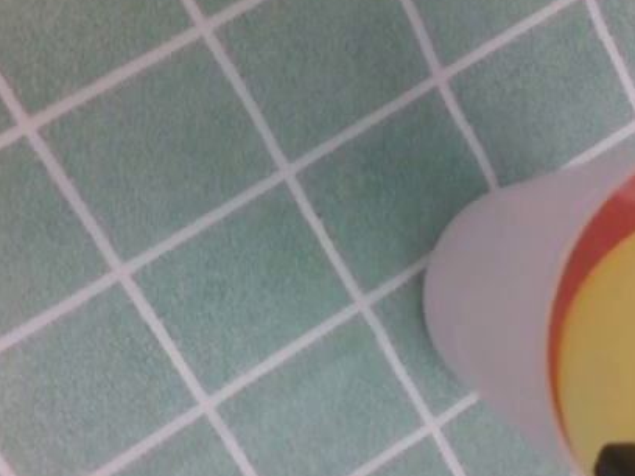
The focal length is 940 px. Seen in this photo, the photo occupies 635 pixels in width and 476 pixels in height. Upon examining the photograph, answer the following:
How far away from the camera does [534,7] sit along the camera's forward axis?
24.1cm

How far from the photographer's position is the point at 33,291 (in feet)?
0.716

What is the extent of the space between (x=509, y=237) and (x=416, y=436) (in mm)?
71

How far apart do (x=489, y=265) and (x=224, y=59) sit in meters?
0.080

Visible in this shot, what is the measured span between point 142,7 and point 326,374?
0.320ft

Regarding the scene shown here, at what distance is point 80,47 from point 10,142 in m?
0.027

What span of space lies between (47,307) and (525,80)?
13.0 centimetres

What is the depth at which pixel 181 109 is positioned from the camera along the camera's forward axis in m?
0.223

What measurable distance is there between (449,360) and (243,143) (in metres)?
0.072

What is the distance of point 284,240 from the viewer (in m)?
0.229

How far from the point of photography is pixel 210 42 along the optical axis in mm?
224

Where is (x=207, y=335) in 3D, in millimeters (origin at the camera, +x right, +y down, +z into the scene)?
(-27, 24, 227)

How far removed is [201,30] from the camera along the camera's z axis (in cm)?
22.3

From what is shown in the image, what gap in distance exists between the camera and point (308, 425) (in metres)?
0.233

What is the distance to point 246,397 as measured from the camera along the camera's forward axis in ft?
0.752

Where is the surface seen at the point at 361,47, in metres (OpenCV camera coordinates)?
(0.011, -0.046, 0.231)

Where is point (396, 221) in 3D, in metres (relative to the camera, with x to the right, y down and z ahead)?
(0.020, -0.004, 0.234)

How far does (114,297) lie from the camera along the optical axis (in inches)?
8.74
